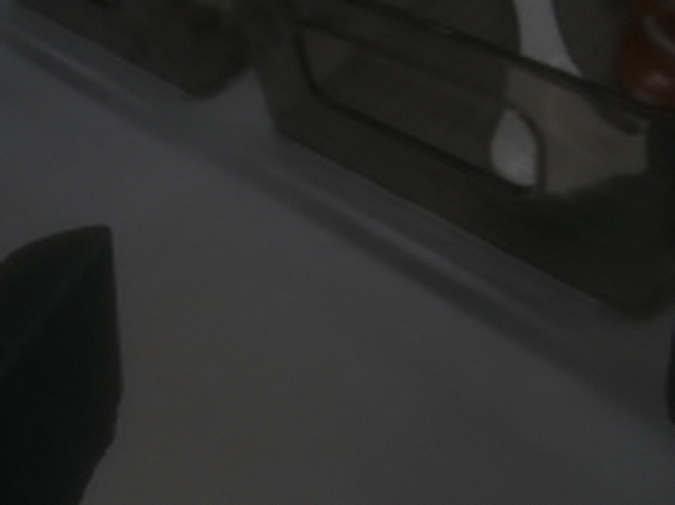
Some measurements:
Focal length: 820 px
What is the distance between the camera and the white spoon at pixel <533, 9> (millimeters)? 289 mm.
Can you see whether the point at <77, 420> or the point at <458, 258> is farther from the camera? The point at <458, 258>.
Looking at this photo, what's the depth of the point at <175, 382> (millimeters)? 238 mm.
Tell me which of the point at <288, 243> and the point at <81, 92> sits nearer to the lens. The point at <288, 243>.
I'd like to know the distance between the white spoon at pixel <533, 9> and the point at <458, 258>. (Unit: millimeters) 103 mm.
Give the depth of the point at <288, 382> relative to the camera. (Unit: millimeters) 231 mm.
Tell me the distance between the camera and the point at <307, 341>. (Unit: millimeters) 239 mm.
